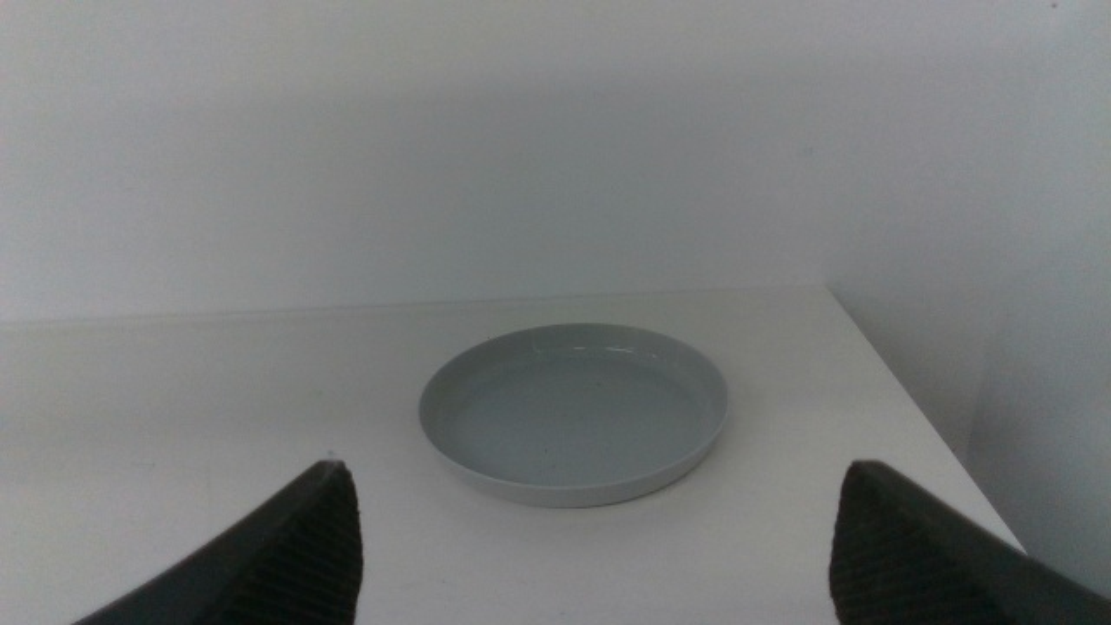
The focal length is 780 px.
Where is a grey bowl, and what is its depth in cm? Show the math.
Pixel: (573, 412)
Endpoints: (419, 415), (726, 415)
Span in pixels = 726 - 419 = 307 px
True span ≈ 18.3 cm
Depth = focal length × true span / span in pixels = 780 × 18.3 / 307 = 46.5 cm
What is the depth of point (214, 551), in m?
0.089
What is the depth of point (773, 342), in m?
0.572
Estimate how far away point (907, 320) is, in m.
0.669
